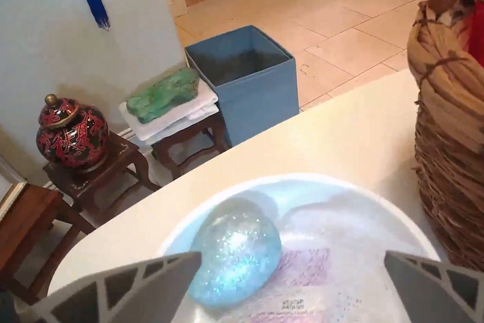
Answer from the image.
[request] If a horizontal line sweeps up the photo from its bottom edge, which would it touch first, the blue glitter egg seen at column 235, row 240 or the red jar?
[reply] the blue glitter egg
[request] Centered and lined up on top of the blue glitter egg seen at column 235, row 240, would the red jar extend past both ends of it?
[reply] yes
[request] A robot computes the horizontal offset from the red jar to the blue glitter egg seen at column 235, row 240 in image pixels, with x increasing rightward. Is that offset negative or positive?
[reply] positive
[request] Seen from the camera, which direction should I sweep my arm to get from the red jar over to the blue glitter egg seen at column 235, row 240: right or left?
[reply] right
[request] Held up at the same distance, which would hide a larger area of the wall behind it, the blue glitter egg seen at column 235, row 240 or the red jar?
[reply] the red jar
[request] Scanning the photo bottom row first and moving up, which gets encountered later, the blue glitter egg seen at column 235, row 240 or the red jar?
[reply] the red jar
